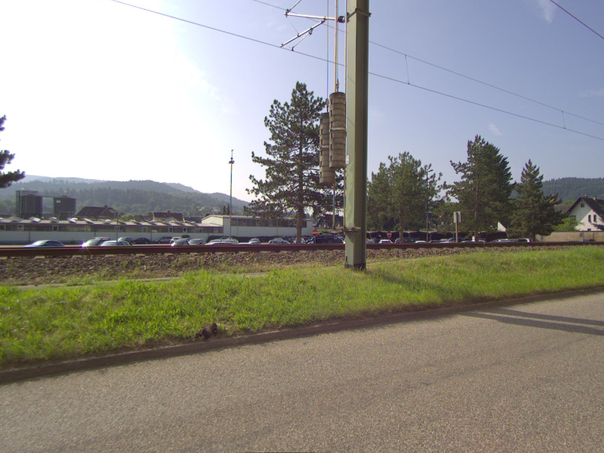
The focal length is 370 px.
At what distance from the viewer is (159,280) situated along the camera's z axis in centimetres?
588

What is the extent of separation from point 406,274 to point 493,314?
7.39 ft

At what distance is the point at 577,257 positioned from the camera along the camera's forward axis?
1330 centimetres

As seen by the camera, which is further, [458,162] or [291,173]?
[458,162]

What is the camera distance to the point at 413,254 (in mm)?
11938

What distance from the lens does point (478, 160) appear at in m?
40.0

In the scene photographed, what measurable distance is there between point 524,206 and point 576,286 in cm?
4172

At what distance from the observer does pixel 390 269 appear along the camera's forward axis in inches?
357

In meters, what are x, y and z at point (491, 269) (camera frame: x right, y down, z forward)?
(4.97, 1.09, 10.04)

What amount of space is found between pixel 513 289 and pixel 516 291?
8cm

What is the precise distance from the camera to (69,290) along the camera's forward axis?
511 centimetres

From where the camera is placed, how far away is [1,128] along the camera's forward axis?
61.7 ft

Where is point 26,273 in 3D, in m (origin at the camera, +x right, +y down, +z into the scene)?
(-4.95, 0.81, 6.42)

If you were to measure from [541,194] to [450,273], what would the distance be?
46557 millimetres

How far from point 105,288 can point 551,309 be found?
320 inches

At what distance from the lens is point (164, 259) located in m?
8.11

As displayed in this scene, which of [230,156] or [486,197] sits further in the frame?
[230,156]

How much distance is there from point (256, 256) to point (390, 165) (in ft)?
91.9

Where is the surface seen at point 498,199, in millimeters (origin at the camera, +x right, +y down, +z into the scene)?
(21232, -2835, 41398)

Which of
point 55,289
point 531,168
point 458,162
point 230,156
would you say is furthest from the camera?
point 230,156

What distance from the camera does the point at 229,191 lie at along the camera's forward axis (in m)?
60.4

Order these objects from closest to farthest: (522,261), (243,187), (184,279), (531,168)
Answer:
(184,279) < (522,261) < (243,187) < (531,168)

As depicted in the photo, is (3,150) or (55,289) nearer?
(55,289)
